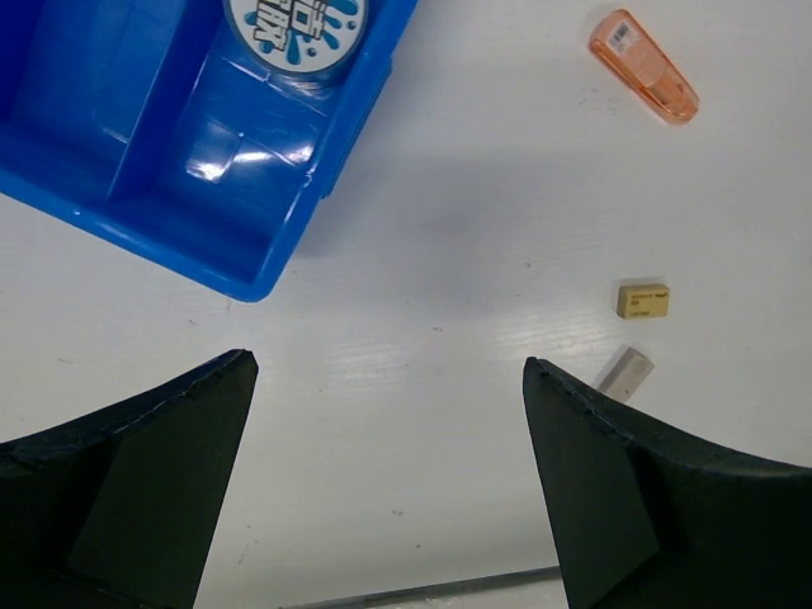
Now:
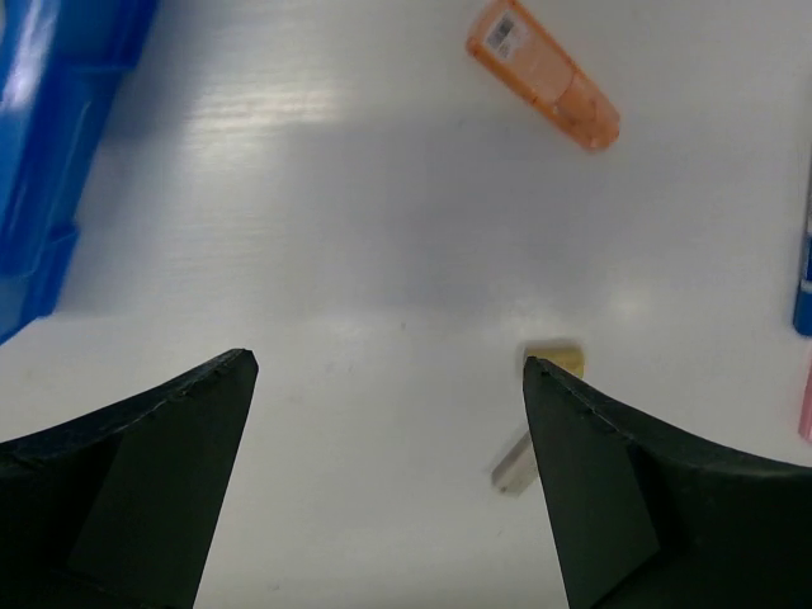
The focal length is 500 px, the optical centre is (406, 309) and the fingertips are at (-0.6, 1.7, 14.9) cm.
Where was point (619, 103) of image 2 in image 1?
[696, 89]
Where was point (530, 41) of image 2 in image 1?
[639, 41]
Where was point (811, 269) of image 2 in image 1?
out of view
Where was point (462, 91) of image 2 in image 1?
[584, 80]
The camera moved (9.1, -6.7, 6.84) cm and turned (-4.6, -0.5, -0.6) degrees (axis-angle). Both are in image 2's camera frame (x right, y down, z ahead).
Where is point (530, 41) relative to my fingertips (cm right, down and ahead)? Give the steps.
In image 1: (639, 41)
Lens distortion: small
With the camera's turn undone = (639, 41) rotated by (4.6, 0.5, 0.6) degrees = (659, -12)
Shift in x = 659 − 530 = 129 px
Pixels from centre = 659 − 406 = 253 px
Depth = (focal length × move right − pixels from centre × move ahead) / shift = (500 × 9.1 − 253 × 6.84) / 129 = (4550 − 1730.52) / 129 = 2819.48 / 129 = 21.9 cm
Right of the camera ≈ 5.5 cm
Down from the camera ≈ -11.9 cm
Offset = (right, down, depth) − fingertips = (5.5, -11.9, 21.9) − (-0.6, 1.7, 14.9) = (6.1, -13.6, 7.0) cm
Between the fingers? no
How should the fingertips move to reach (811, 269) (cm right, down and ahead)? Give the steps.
In image 1: out of view, so can't triangulate
Estimated depth ≈ 27.4 cm
Right of the camera ≈ 22.5 cm
Down from the camera ≈ -2.2 cm
Offset = (right, down, depth) − fingertips = (22.5, -2.2, 27.4) − (-0.6, 1.7, 14.9) = (23.1, -3.9, 12.5) cm
Between the fingers? no
